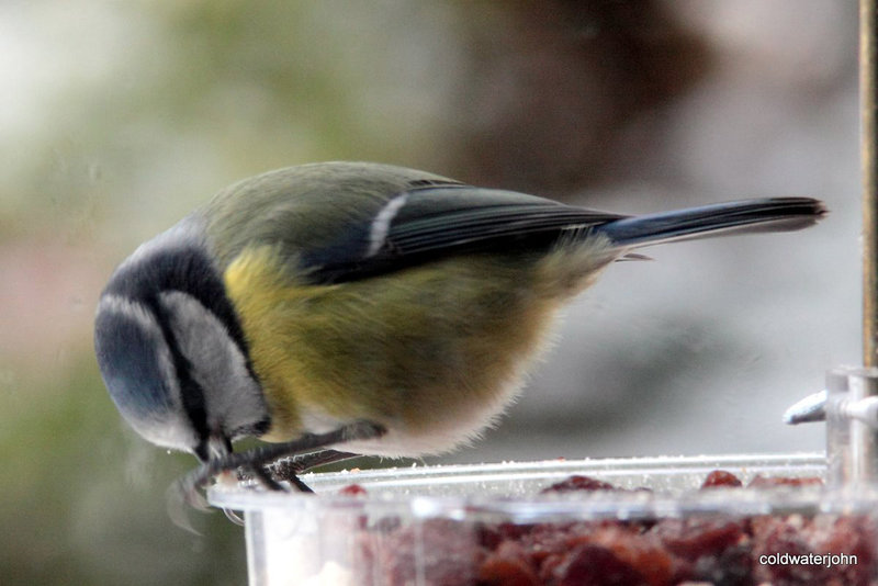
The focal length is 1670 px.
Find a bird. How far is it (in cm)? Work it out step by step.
Location: (358, 310)
Edges: (100, 370), (819, 205)
Apparent size = sqrt((819 - 100)^2 + (370 - 205)^2) = 738 px
Actual size: about 10.5 cm
Depth = focal length * actual size / apparent size = 1670 * 10.5 / 738 = 23.8 cm
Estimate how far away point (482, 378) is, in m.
0.24
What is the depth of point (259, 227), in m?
0.25
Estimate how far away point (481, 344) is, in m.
0.24
